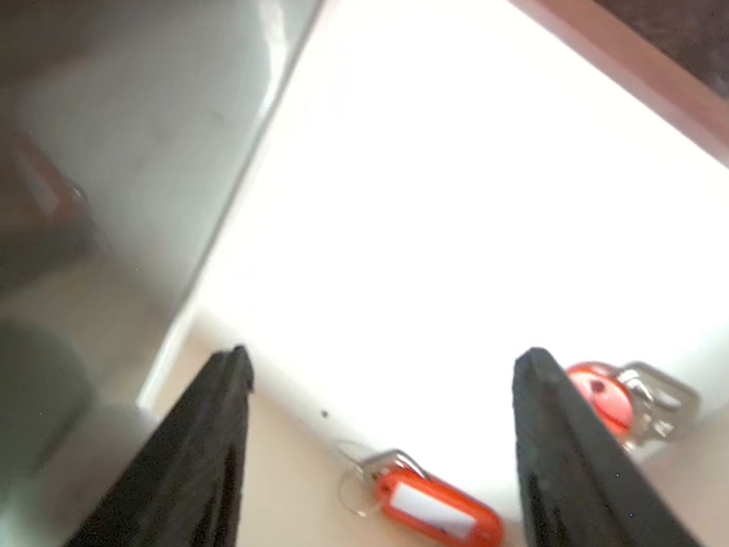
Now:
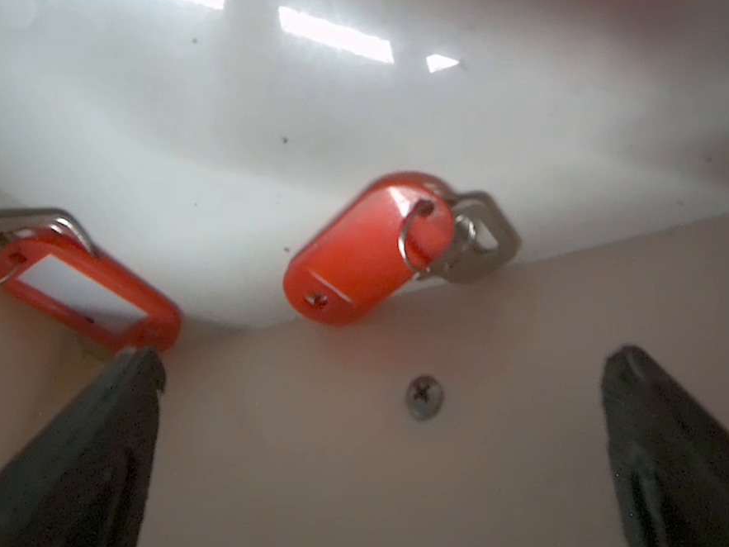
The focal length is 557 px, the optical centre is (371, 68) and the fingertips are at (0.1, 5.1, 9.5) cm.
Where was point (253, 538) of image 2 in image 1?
out of view
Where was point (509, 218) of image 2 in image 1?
[673, 376]
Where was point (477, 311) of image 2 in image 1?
[685, 463]
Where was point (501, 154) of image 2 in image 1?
[635, 327]
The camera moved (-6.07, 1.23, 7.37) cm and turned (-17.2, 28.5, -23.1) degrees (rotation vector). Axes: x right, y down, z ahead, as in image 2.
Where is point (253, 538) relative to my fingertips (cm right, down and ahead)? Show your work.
In image 1: out of view, so can't triangulate
Depth ~ 11.1 cm
Right of the camera ~ -2.4 cm
Down from the camera ~ 8.7 cm
Offset = (right, down, depth) - fingertips = (-2.4, 8.7, 11.1) - (0.1, 5.1, 9.5) = (-2.5, 3.6, 1.6) cm
Would the fingertips close on that exact spot? no
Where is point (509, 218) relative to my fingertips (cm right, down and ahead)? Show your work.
In image 1: (673, 376)
Lens distortion: small
Without the rotation = (673, 376) rotated by (17.2, -28.5, 23.1) degrees = (276, 194)
Shift in x = 276 - 509 = -233 px
Pixels from centre = 276 - 371 = -95 px
Depth = (focal length * move right - pixels from centre * move ahead) / shift = (557 * (-6.07) - (-95) * 7.37) / (-233) = (-3380.99 - (-700.15)) / (-233) = -2680.84 / (-233) = 11.5 cm
Right of the camera ~ 2.8 cm
Down from the camera ~ 2.9 cm
Offset = (right, down, depth) - fingertips = (2.8, 2.9, 11.5) - (0.1, 5.1, 9.5) = (2.7, -2.2, 2.0) cm
Would the fingertips close on that exact spot? no
